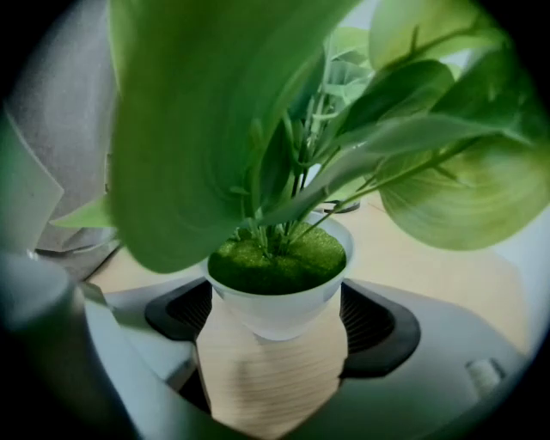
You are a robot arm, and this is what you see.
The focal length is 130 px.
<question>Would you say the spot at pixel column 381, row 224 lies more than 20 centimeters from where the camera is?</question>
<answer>Yes.</answer>
